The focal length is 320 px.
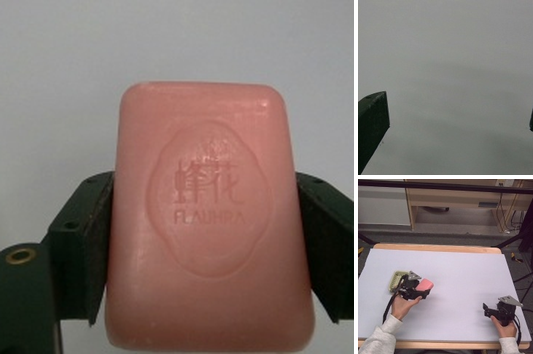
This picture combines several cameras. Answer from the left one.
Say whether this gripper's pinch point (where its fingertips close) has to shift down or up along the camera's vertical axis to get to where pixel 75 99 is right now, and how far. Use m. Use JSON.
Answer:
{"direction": "up", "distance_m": 0.063}

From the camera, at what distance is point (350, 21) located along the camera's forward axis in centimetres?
29.7

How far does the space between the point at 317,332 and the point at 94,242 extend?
14.7cm

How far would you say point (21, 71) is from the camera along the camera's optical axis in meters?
0.233

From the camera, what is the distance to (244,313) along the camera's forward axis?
0.068 meters

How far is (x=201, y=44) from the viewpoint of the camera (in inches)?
10.38

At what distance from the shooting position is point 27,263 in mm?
61

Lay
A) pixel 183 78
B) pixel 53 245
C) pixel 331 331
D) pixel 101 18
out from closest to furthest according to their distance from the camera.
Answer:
pixel 53 245 → pixel 331 331 → pixel 183 78 → pixel 101 18

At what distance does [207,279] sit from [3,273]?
0.040 m

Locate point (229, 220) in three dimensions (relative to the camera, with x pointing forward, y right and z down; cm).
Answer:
(7.3, 1.2, 1.0)

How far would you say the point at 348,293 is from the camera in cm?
6.9

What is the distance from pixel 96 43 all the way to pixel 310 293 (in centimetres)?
24.3

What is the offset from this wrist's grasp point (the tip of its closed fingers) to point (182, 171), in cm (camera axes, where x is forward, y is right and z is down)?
(-3.8, -0.5, -0.9)

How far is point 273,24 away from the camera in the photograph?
0.285 meters

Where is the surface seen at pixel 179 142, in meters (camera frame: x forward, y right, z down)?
(0.079, 0.000, -0.008)

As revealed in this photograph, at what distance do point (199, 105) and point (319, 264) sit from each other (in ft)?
0.158

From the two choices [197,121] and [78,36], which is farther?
[78,36]

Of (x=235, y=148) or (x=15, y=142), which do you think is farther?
(x=15, y=142)

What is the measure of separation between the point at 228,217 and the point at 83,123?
168mm

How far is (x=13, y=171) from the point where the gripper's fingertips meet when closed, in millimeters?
134

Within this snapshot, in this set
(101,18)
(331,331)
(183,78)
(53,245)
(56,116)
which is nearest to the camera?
(53,245)

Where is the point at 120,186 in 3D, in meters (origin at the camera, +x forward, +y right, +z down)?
(0.077, -0.014, 0.002)

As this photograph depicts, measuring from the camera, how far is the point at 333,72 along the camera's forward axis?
0.858 feet

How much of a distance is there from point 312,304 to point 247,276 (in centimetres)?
1.8

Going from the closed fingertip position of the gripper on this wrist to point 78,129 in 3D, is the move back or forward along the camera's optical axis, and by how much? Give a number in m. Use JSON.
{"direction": "forward", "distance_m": 0.100}

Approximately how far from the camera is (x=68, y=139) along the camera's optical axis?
20.9 centimetres

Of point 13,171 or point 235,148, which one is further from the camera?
point 13,171
